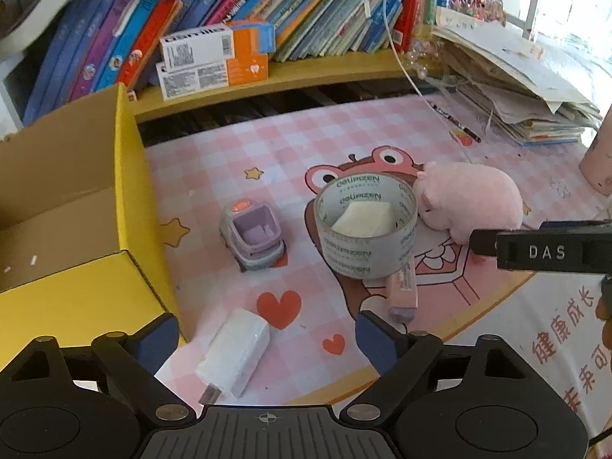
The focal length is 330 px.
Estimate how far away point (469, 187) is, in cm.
23.9
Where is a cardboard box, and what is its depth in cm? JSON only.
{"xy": [38, 238], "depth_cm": 29.7}
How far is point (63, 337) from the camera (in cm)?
16.7
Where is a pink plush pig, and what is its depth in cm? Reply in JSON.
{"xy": [461, 199], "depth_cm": 24.3}
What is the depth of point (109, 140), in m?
0.296
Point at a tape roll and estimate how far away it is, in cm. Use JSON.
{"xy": [359, 258], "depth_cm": 23.3}
